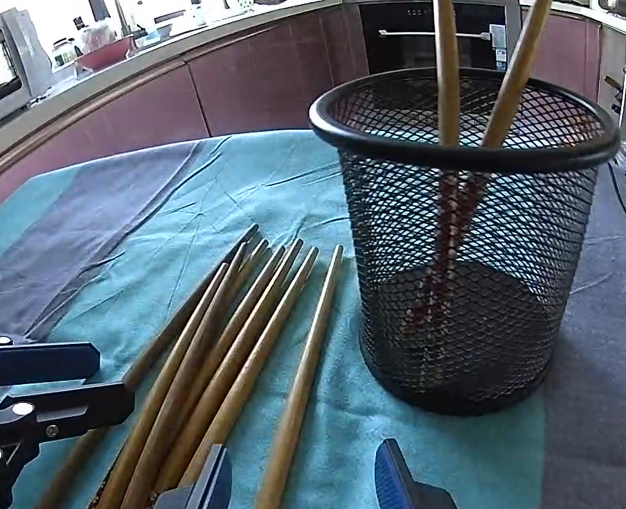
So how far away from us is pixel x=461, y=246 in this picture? About 10.0 centimeters.
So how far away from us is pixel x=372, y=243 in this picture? About 11.9 centimeters.
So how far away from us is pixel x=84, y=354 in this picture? About 17.4 centimeters.
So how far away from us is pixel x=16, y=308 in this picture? About 24.3 centimeters.
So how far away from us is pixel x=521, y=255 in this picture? About 9.8 centimeters.
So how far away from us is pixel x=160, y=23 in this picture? About 150.8 centimeters.
